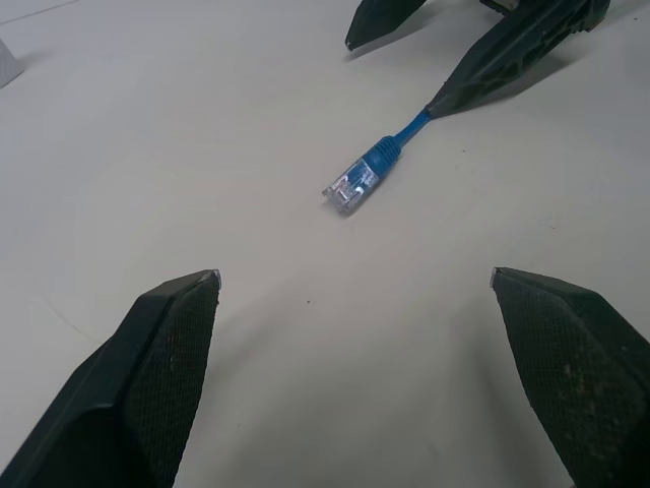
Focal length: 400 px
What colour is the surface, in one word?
White

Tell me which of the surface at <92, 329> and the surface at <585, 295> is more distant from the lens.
The surface at <92, 329> is the more distant one.

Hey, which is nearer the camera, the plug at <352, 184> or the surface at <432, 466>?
I'd say the surface at <432, 466>.

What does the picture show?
A dark gripper holds a blue network cable with a clear plug above a pale surface, with another pair of gripper fingers in the foreground.

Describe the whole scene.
Two dark gripper jaws reach in from the bottom corners over a plain, pale surface. Near the top right, another dark gripper is at a short blue cable ending in a clear plug. Part of a pale object shows at the left edge.

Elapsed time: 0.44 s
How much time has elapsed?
The elapsed time is 0.44 s.

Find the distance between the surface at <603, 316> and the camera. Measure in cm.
Estimated at 6.8 centimetres.

